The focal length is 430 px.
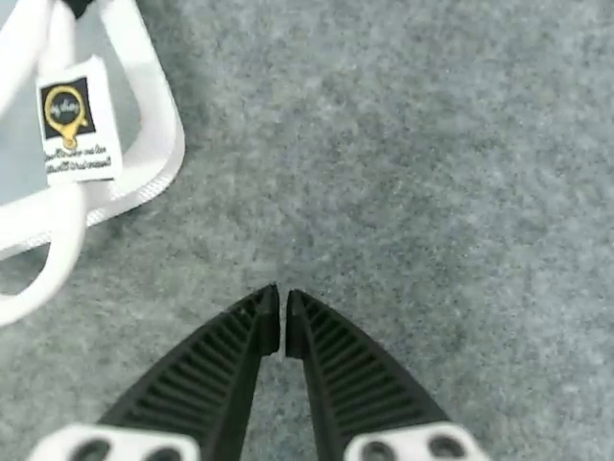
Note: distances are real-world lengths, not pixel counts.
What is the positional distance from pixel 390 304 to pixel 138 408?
0.08m

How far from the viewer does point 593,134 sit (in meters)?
0.15

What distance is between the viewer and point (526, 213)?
0.483 ft

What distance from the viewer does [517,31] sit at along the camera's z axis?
0.507ft

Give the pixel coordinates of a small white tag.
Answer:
(74, 121)

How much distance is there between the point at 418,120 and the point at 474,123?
0.063 ft

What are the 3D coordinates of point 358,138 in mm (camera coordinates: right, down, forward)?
(15, -32, 149)

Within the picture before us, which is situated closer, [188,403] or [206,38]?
[188,403]

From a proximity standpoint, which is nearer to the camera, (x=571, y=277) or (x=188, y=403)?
(x=188, y=403)

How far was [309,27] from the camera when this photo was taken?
0.15 metres

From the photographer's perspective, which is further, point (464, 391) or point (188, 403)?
point (464, 391)

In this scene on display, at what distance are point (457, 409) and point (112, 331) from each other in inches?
4.48

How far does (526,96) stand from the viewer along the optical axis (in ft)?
0.50

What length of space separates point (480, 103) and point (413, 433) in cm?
11.6

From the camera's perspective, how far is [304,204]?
0.479ft

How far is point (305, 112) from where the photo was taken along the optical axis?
0.490 ft

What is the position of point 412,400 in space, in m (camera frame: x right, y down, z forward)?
(0.020, 0.035, 0.091)

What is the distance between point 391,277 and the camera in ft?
0.47
